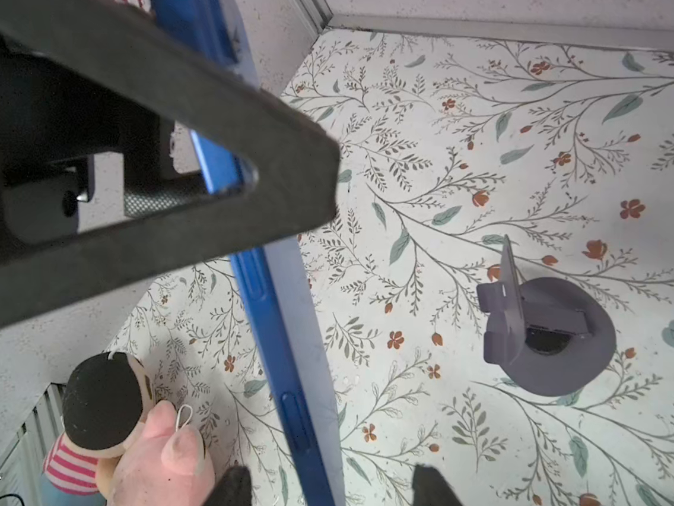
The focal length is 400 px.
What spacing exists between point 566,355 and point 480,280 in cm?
8.6

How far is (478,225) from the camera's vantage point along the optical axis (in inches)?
14.68

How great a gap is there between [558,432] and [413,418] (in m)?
0.107

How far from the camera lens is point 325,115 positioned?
558 mm

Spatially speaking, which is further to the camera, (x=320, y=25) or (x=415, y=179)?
(x=320, y=25)

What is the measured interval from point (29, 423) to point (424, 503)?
772mm

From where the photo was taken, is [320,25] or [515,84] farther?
[320,25]

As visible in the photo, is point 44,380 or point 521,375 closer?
point 521,375

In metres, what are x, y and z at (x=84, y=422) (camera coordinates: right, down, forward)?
(-0.270, 0.170, 0.419)

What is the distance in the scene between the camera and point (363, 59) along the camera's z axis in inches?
22.29

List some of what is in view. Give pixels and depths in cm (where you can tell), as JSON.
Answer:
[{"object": "blue phone", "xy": [277, 335]}, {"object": "grey-purple phone stand", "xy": [549, 342], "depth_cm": 29.7}]

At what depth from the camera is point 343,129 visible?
527 mm

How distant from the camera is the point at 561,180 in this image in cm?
35.1

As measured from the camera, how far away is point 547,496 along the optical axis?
266 mm

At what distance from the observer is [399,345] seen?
36.4cm

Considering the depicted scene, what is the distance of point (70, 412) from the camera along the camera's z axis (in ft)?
1.378

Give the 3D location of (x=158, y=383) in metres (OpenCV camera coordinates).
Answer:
(-0.231, 0.158, 0.510)

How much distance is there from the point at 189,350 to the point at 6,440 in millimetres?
402
